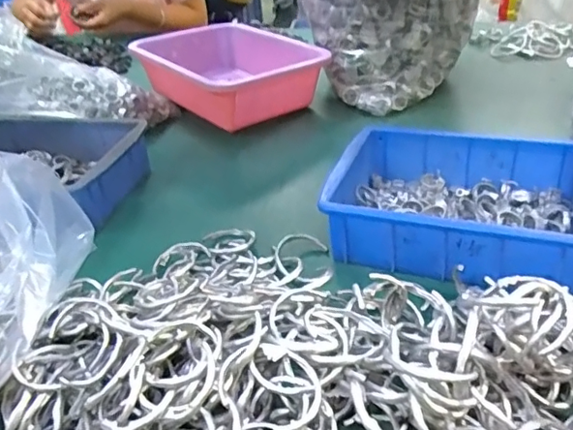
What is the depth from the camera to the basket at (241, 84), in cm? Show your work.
Edges: (129, 44), (312, 100)
Physical span across the view ≈ 32.6 cm
Span in the image = √((312 − 129)² + (100 − 44)²) = 191 px
Focal length ≈ 540 px
Depth = focal length × physical span / span in the image = 540 × 32.6 / 191 = 92.2 cm
